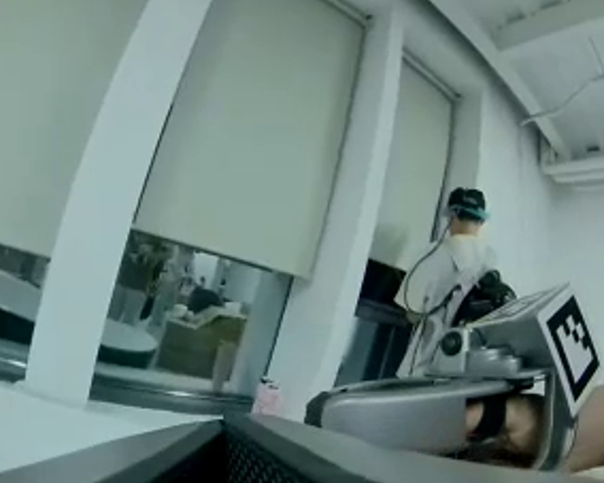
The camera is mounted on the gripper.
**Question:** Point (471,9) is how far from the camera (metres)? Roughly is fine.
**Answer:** approximately 1.58 metres

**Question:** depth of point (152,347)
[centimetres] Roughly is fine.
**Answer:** approximately 137 centimetres

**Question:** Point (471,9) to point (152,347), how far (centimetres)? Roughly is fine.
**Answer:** approximately 250 centimetres

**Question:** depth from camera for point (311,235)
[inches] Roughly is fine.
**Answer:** approximately 54 inches

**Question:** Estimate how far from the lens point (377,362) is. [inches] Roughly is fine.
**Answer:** approximately 74 inches

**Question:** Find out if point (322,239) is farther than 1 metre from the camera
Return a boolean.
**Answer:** true

